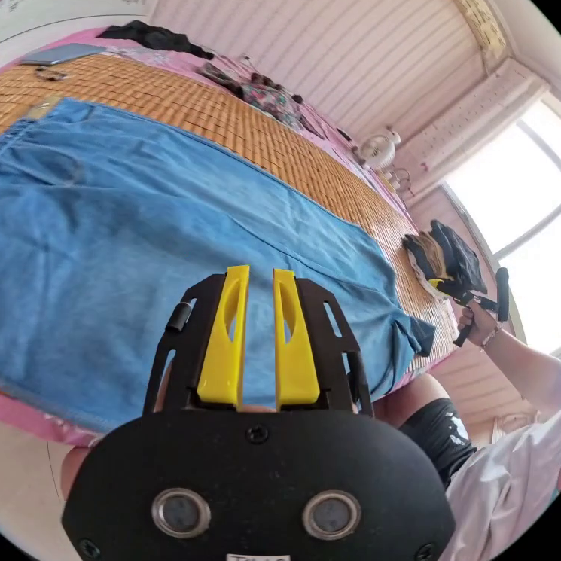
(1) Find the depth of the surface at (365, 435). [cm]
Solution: 4.8 centimetres.
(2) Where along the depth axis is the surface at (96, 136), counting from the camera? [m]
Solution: Depth: 0.196 metres.
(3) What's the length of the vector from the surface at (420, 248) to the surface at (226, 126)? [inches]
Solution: 34.4 inches
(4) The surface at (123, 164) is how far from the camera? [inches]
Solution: About 8.6 inches from the camera.
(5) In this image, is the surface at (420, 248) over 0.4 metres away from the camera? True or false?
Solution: True.
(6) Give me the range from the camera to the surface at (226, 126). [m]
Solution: It's roughly 0.428 metres from the lens.
